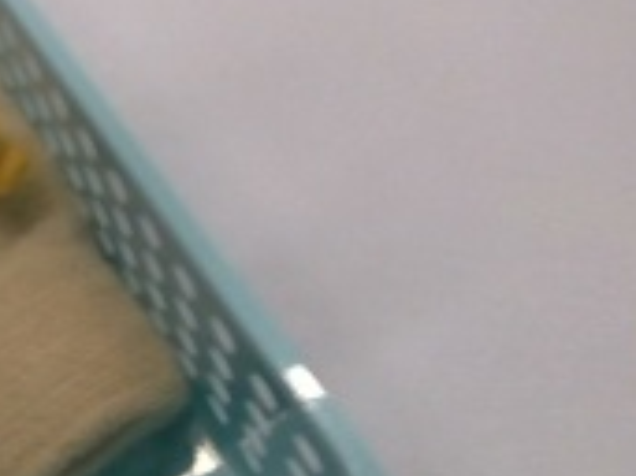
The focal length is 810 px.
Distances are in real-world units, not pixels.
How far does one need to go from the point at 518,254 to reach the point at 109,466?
14.2cm

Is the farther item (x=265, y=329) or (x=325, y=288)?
(x=325, y=288)

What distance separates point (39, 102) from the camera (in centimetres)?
21.2

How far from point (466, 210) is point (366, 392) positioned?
7.3 centimetres

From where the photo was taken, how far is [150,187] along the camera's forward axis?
0.17 metres

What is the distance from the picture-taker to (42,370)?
186 millimetres

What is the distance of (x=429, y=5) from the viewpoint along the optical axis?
32.1 cm

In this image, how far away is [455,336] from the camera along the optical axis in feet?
0.82

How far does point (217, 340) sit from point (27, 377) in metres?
0.05

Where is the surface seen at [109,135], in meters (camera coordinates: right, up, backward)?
(-0.047, 0.023, -0.176)

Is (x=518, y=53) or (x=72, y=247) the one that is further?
(x=518, y=53)

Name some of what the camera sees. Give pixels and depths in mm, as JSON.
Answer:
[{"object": "beige sock", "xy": [9, 343], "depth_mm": 188}]

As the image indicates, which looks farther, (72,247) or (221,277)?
(72,247)

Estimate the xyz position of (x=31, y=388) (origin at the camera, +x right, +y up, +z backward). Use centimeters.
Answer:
(-6.7, -3.5, -18.3)

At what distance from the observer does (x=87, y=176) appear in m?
0.20

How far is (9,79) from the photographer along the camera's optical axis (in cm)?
23.2

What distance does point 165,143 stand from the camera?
0.28 metres

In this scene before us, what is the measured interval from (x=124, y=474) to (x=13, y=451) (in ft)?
0.14
